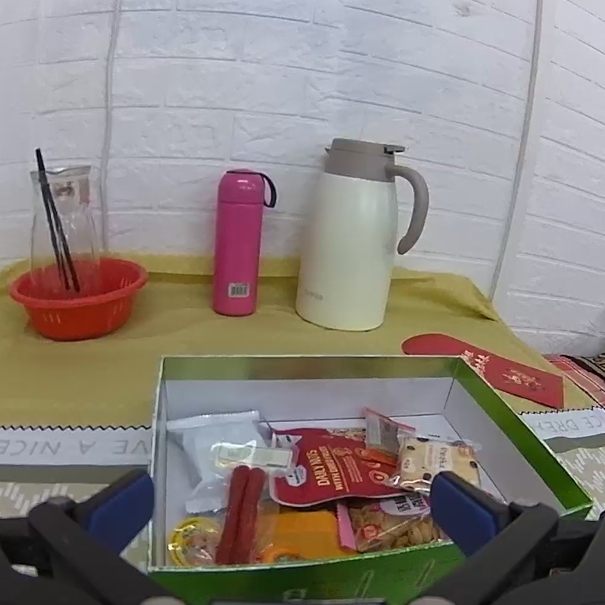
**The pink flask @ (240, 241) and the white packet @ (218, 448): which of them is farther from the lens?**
The pink flask

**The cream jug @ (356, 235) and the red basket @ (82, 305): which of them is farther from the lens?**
The cream jug

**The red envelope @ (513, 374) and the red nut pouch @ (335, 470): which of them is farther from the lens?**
The red envelope

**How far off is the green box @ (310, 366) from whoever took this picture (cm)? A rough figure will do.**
39cm

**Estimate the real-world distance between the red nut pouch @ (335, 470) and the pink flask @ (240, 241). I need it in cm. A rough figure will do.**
37cm

